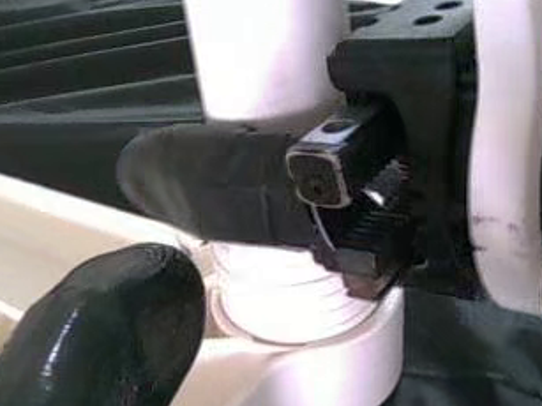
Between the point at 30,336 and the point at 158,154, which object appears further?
the point at 158,154

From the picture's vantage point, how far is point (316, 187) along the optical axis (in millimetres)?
122

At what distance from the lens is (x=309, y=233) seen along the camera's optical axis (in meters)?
0.134

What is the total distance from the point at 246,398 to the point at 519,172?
0.117 m

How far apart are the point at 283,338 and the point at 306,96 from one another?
0.283 feet

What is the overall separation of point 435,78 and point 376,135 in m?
0.014

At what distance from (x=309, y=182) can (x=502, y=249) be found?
34 millimetres

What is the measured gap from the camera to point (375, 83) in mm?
125

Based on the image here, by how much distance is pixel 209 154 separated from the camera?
0.482ft

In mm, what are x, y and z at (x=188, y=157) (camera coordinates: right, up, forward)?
(-17, 9, 151)

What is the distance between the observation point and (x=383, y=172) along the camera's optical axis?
0.127m

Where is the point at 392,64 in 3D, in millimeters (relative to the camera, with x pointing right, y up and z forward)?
(20, 23, 120)

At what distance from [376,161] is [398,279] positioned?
2.7 cm

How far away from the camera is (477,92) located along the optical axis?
113 mm

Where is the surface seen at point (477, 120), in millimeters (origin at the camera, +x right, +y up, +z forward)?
(33, 13, 113)

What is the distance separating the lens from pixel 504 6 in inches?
4.04

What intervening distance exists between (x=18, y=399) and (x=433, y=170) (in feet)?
0.266

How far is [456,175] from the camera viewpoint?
0.399 feet

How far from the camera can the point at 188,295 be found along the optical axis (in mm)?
96
